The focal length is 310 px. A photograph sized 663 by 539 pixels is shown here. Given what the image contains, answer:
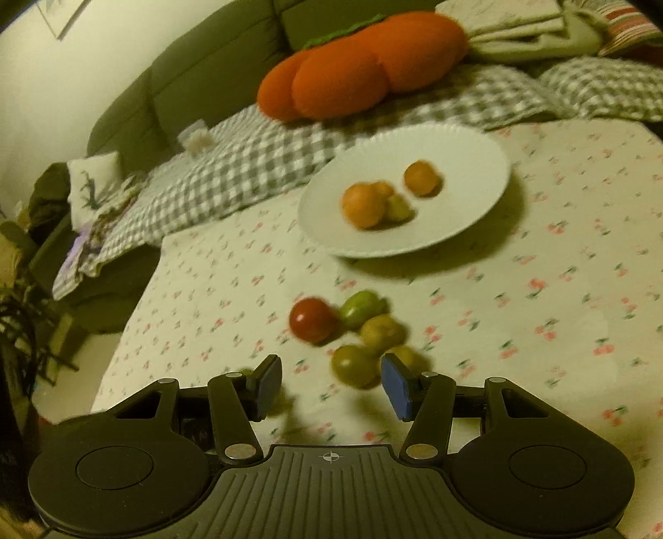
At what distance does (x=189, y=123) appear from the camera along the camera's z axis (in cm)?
88.8

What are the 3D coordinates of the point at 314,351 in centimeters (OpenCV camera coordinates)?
(-1.4, 5.1, 24.1)

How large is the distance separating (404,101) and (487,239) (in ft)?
0.830

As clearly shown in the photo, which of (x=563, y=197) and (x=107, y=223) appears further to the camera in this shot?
(x=107, y=223)

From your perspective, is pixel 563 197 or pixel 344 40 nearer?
pixel 563 197

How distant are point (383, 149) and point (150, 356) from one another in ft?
1.266

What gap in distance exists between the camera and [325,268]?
28.7cm

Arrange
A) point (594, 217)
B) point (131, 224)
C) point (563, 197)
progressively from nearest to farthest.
1. point (594, 217)
2. point (563, 197)
3. point (131, 224)

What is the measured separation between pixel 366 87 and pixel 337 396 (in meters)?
0.346

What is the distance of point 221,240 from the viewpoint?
43.6 centimetres

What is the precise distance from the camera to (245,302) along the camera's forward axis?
1.054 ft

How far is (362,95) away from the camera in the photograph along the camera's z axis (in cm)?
33.3

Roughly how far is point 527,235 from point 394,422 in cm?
17.9

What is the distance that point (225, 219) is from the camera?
47.5cm

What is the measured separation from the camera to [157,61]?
2.713ft

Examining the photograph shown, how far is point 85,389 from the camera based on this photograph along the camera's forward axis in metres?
1.025

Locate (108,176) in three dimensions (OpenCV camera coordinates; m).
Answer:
(-0.918, -0.450, 0.964)

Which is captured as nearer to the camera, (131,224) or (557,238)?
(557,238)

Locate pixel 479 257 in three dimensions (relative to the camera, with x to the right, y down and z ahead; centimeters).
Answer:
(11.6, -2.3, 22.5)

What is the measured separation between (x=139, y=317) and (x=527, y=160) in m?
0.566

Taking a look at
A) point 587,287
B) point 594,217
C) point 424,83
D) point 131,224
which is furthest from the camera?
point 131,224

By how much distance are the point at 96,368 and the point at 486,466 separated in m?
1.539

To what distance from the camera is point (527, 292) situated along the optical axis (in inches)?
7.38
